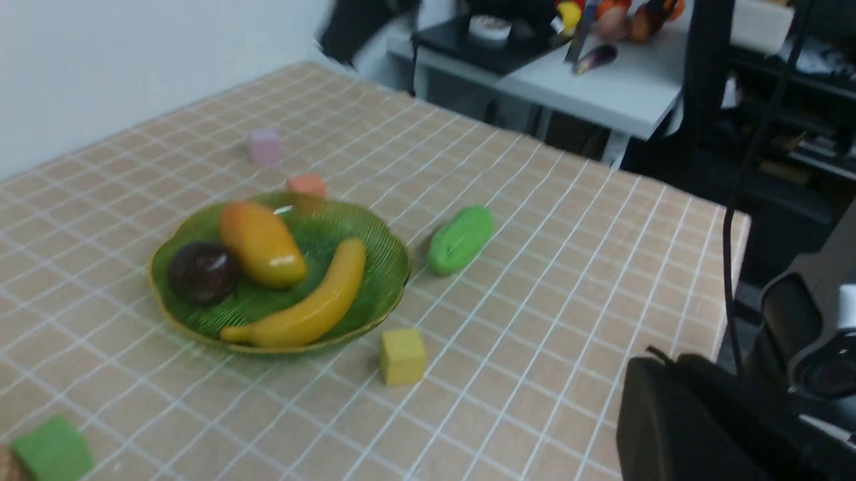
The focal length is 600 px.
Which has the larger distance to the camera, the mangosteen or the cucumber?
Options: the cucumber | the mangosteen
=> the cucumber
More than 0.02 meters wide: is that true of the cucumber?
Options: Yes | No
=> Yes
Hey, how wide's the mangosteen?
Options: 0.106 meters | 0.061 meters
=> 0.061 meters
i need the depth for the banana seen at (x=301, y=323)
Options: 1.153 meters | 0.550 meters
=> 0.550 meters
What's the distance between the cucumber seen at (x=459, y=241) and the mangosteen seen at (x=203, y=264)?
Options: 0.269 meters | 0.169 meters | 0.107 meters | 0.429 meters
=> 0.269 meters
